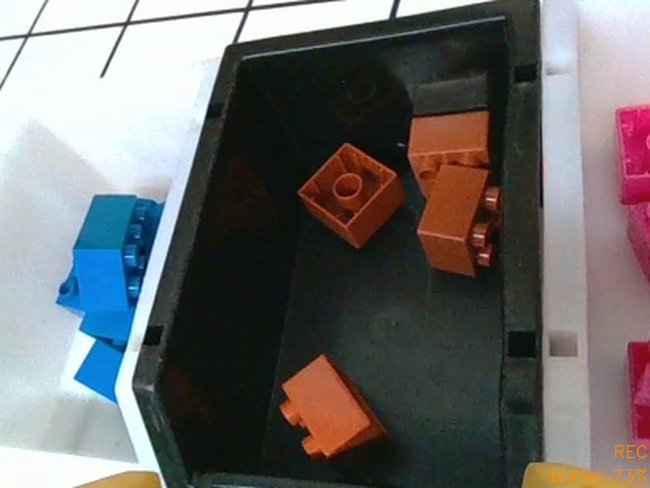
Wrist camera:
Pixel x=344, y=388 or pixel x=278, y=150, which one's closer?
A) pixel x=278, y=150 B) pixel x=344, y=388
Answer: B)
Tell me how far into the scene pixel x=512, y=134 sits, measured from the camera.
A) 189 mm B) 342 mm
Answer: A)
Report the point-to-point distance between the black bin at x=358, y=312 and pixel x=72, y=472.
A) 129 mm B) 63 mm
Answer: A)
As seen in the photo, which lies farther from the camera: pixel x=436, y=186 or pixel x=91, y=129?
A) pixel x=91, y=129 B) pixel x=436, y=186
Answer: A)
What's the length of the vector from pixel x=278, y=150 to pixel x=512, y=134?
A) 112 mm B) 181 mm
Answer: A)
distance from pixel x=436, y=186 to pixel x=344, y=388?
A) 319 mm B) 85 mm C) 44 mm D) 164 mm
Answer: B)
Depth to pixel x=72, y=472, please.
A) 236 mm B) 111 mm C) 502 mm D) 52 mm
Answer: A)
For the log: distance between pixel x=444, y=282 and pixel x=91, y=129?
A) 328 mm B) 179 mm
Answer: B)
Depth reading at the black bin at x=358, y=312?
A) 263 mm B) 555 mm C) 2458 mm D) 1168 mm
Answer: A)
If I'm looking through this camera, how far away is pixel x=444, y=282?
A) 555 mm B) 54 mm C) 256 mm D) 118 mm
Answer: C)
